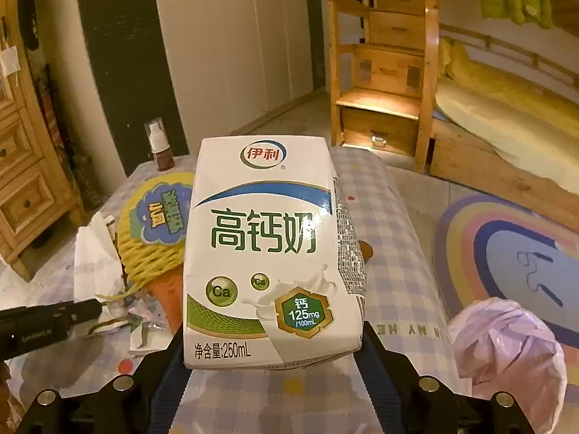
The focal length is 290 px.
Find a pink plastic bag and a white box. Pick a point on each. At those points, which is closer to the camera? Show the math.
Pink plastic bag: pixel (506, 348), depth ≈ 37.2 cm
White box: pixel (275, 276), depth ≈ 10.4 cm
Comparison: 10.4 < 37.2
Closer: white box
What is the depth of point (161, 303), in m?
0.20
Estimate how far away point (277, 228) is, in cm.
11.2
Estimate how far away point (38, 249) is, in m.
1.08
